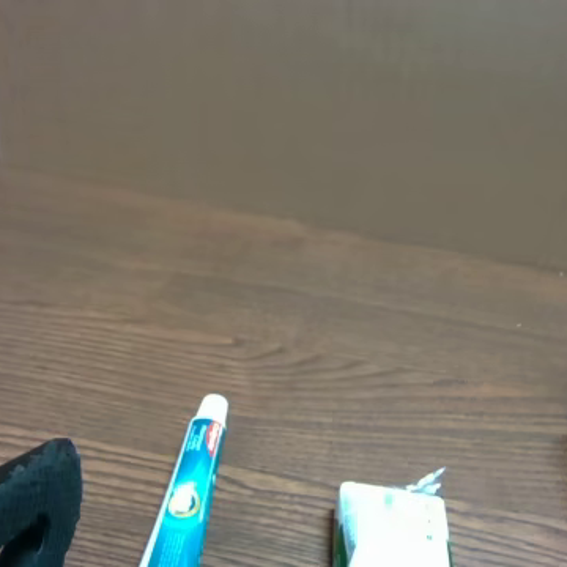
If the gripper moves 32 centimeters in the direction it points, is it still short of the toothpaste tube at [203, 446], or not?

no

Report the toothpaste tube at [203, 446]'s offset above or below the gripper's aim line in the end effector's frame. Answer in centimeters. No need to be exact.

down: 13

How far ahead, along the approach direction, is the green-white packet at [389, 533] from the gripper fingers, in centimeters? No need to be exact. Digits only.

10

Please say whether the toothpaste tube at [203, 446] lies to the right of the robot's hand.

no

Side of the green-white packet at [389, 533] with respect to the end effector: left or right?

right

